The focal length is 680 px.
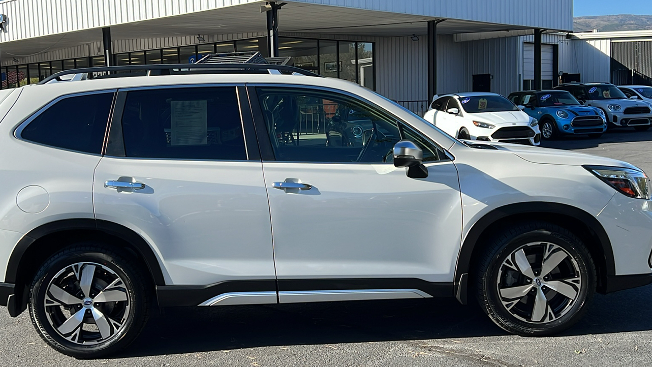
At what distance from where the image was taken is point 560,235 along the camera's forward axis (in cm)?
449

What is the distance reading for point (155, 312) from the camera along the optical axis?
545 cm

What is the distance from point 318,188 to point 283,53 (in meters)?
22.4

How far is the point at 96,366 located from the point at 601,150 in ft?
54.7

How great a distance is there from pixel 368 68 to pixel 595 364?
2549 cm

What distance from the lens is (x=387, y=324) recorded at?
4.97 meters

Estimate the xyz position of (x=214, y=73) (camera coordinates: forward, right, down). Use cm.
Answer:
(467, -76, -75)

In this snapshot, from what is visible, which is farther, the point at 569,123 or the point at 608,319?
the point at 569,123

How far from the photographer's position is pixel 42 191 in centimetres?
422

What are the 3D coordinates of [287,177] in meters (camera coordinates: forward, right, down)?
(4.29, -0.24, -0.04)

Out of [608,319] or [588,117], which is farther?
[588,117]

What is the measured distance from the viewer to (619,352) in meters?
4.34

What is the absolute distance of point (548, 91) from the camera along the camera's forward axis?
2368 centimetres

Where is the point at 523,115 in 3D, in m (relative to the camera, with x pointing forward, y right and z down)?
(18.40, 5.22, -1.80)

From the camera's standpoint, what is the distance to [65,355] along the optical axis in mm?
4414

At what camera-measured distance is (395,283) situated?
14.5ft

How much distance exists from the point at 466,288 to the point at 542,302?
0.51 metres

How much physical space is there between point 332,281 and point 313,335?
0.61m

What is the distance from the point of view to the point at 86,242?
433cm

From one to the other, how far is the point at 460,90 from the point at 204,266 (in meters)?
30.8

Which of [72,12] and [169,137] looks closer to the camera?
[169,137]
